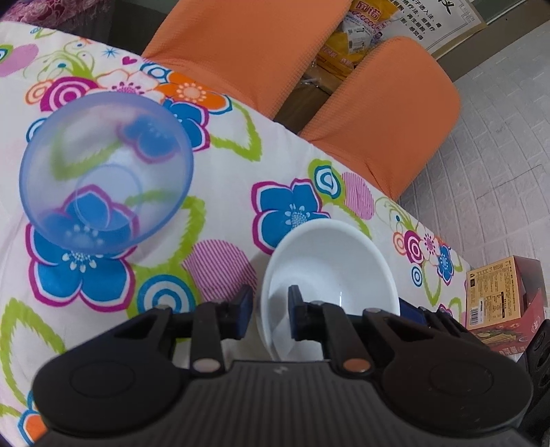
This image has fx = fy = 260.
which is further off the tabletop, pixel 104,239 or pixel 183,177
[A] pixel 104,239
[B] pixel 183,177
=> [B]
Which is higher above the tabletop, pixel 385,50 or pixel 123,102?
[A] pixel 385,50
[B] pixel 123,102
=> [A]
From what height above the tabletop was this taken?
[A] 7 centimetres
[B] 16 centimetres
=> [B]
